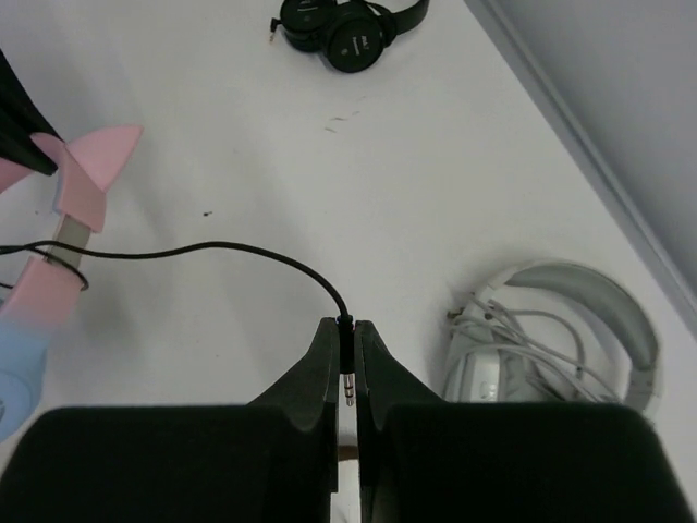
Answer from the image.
what depth is the spot at pixel column 381, row 170 at
In centimeters, please. Approx. 47.0 cm
Need depth of the spot at pixel column 377, row 140 from the camera. In centimeters, please. Approx. 47.8 cm
The spot at pixel column 482, row 63 — depth (centimeters)? Approx. 50.9 cm
Compute the depth of the spot at pixel column 622, row 93 in camera coordinates. In centimeters, please. Approx. 46.6 cm
How far does the camera sit from the spot at pixel column 233, row 155 (centimeters)? Approx. 46.5 cm
Let me know the depth of the spot at pixel column 43, row 61. In centimeters, please. Approx. 48.0 cm
I need to know: is the spot at pixel column 394, row 350 over 60 cm from the camera? No
Tell me how far it is between the spot at pixel column 622, row 93 and the spot at pixel column 394, row 350. In centimeters, please. Approx. 37.6 cm
